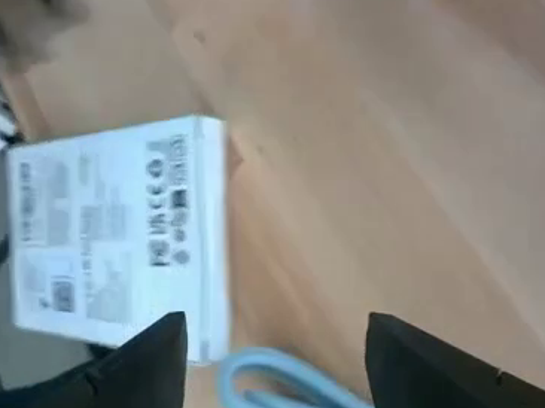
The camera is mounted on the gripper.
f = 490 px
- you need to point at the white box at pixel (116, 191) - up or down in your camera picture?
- up
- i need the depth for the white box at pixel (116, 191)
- about 186 millimetres
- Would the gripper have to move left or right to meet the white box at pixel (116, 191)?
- left
